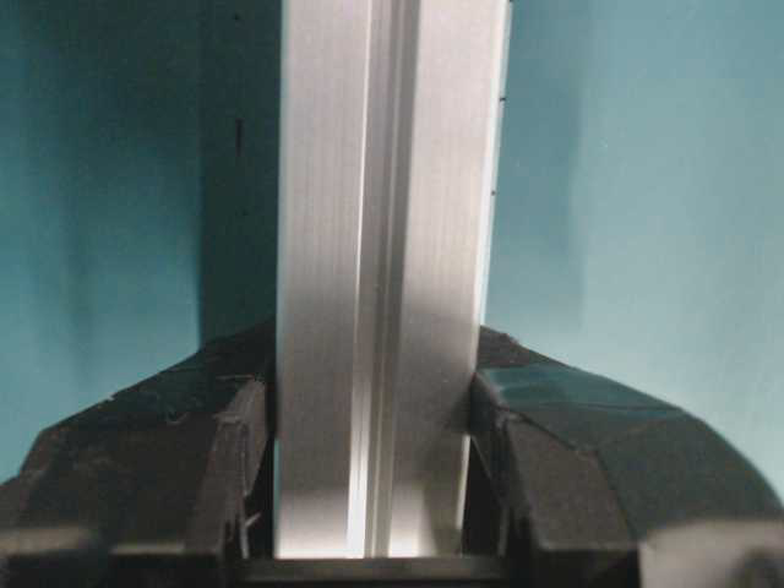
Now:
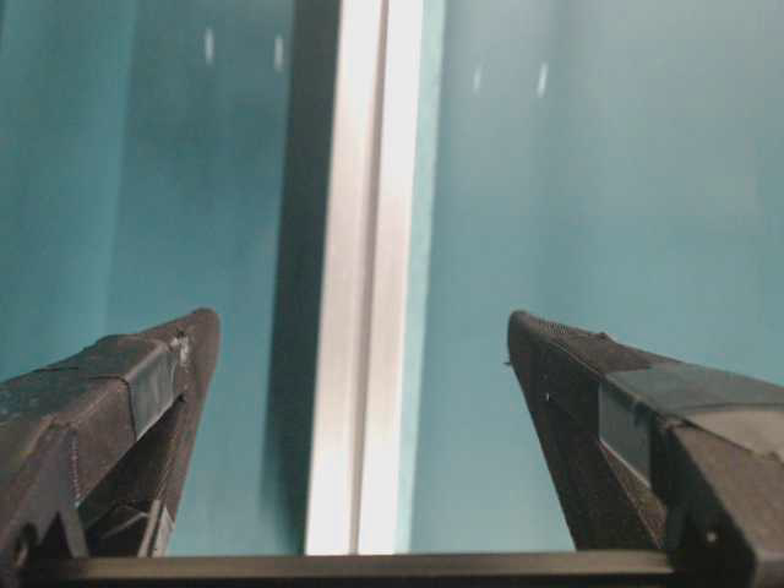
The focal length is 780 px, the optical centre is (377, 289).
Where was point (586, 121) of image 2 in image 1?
out of view
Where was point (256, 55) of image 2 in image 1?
out of view
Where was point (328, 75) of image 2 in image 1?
out of view
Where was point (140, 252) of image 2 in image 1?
out of view
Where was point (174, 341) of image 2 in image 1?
on the gripper
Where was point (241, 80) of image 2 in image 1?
out of view
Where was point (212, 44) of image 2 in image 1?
out of view
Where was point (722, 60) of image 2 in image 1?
out of view
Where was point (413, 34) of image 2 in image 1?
out of view
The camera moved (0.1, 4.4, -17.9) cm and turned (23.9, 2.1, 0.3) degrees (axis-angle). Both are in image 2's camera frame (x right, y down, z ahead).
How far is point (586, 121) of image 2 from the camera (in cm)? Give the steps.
Same point in image 1: out of view, so can't triangulate
Depth by eye ≈ 34.3 cm
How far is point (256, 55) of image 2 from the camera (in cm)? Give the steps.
Same point in image 1: out of view, so can't triangulate
Depth by eye ≈ 33.4 cm
